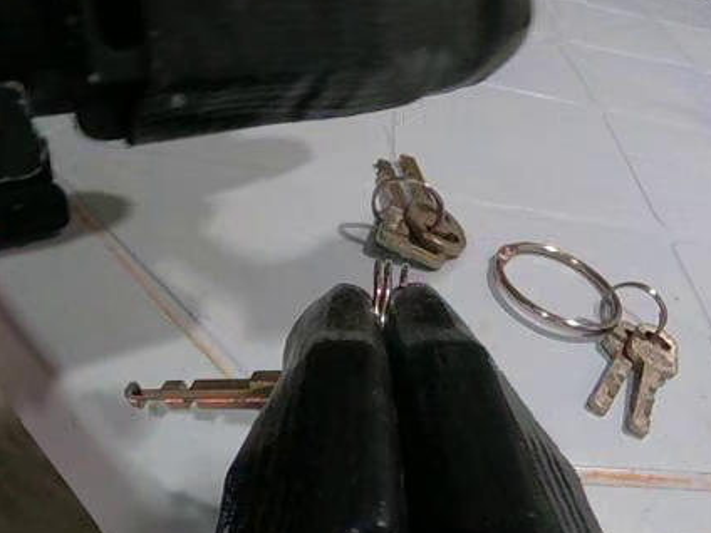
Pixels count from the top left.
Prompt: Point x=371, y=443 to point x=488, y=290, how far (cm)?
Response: 14.2 cm

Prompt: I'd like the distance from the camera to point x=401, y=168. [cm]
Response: 24.1 cm

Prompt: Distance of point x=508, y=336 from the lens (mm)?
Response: 186 mm

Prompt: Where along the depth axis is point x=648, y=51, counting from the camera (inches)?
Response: 18.0 in

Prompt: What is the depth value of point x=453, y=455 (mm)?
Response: 63 mm

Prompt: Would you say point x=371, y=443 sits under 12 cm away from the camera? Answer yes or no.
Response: yes

